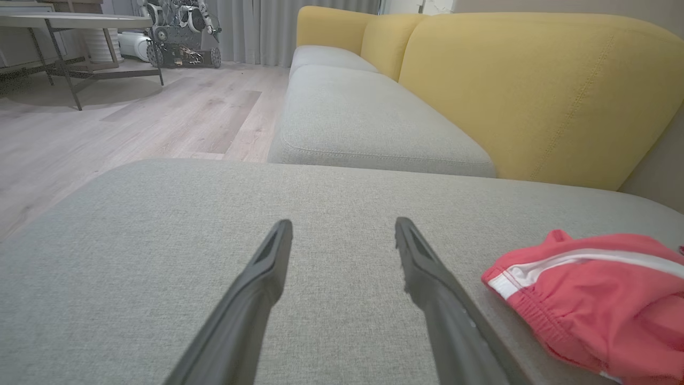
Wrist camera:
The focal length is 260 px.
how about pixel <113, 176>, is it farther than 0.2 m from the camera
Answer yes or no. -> Yes
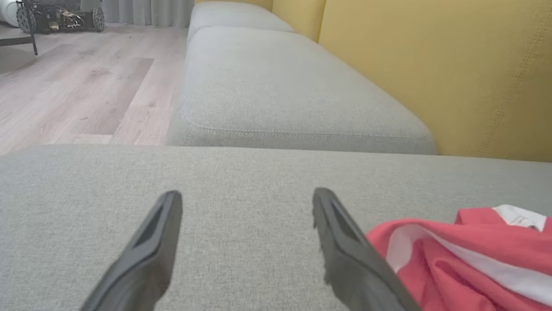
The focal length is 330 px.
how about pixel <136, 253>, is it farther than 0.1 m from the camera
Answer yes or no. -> No
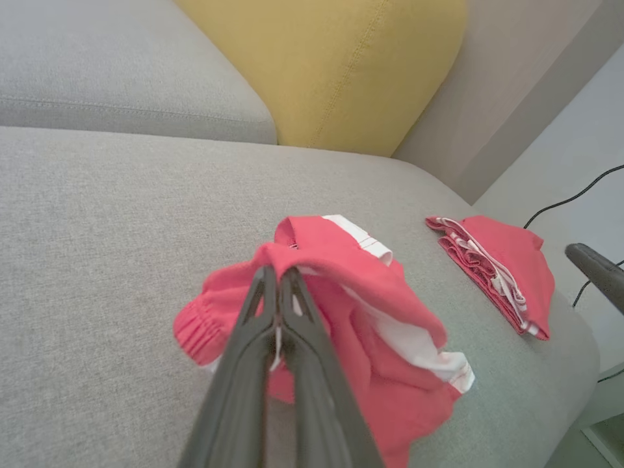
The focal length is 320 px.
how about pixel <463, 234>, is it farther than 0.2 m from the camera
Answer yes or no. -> Yes
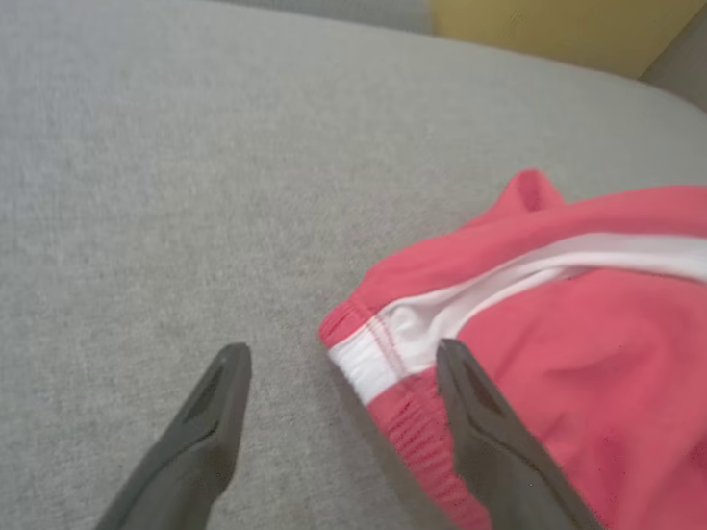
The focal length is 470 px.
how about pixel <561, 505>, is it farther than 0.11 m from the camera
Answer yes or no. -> No
